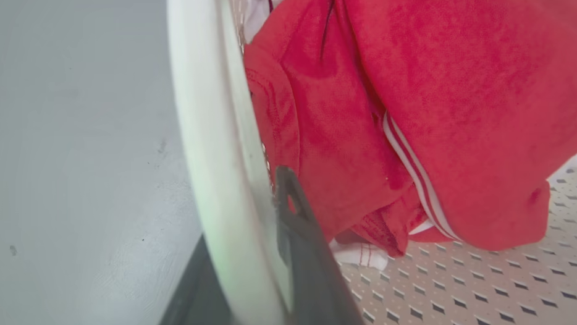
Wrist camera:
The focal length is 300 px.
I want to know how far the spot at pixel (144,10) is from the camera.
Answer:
42.2 cm from the camera.
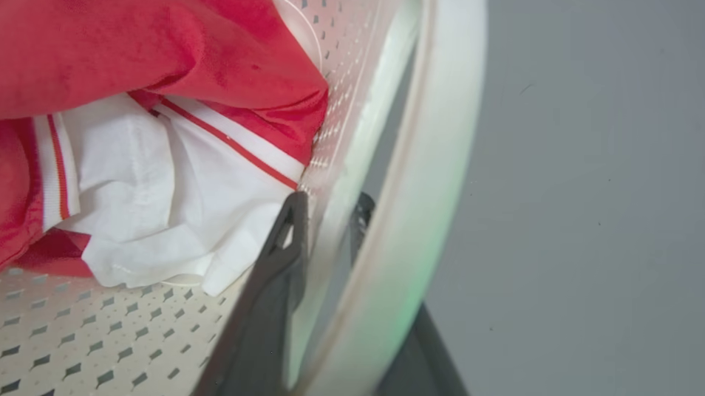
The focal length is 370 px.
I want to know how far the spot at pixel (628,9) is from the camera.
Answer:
48.5 cm from the camera.
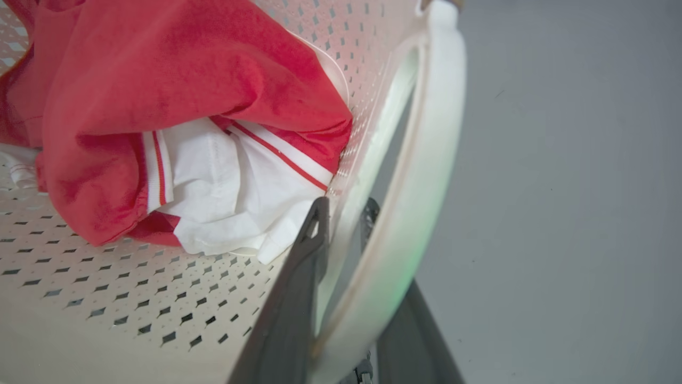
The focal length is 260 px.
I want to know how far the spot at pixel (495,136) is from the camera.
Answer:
44.6 cm from the camera.
